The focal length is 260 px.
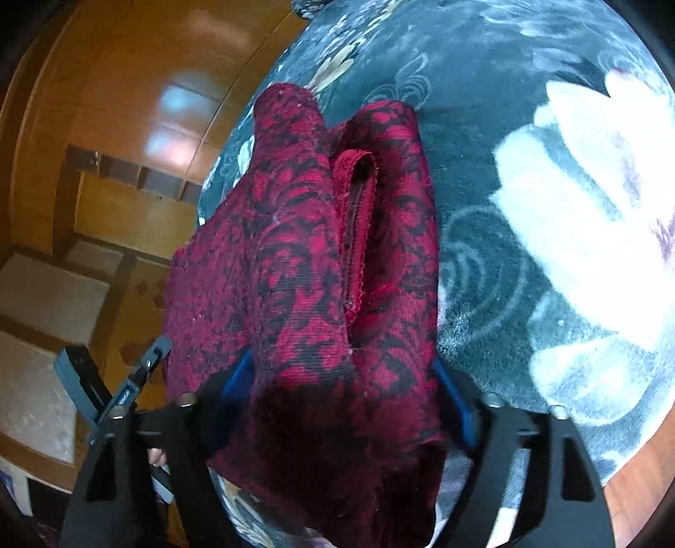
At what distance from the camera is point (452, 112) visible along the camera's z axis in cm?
11.4

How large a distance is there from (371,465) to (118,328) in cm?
242.6

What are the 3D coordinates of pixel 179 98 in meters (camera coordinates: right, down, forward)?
(-1.246, -1.449, 1.365)

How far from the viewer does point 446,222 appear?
0.106 m

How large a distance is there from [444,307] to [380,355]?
0.037m

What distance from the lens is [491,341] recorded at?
8.3 centimetres

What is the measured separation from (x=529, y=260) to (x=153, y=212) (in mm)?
3082

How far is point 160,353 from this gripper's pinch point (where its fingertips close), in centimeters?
21.4

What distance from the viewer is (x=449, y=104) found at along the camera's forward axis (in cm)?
11.7

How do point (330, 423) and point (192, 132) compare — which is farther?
point (192, 132)

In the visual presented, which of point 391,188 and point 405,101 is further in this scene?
point 405,101

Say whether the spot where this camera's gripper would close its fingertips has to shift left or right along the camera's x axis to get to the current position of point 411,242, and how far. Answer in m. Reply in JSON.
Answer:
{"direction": "right", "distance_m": 0.026}

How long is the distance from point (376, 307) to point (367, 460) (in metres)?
0.055

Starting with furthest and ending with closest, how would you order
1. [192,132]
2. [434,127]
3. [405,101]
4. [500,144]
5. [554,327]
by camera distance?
1. [192,132]
2. [405,101]
3. [434,127]
4. [500,144]
5. [554,327]

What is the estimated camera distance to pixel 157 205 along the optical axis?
221.2 centimetres

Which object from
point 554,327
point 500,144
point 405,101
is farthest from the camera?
point 405,101

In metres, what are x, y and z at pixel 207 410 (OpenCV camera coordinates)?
(-0.043, 0.042, 0.070)

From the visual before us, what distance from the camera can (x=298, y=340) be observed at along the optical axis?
0.262 ft

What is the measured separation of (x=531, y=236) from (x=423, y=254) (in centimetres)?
4.5

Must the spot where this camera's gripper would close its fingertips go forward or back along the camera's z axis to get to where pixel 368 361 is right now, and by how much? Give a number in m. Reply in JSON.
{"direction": "back", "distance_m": 0.048}

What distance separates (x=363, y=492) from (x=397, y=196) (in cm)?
11.2

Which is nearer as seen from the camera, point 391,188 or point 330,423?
point 330,423

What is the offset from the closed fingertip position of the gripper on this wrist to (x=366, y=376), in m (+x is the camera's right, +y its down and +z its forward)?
(0.008, -0.006, -0.051)

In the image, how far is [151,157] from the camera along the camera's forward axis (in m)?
1.547

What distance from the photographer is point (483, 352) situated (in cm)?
8.5

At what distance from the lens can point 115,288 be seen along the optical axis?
6.012ft

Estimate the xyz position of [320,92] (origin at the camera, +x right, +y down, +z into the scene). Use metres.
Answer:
(-0.023, -0.260, 0.285)
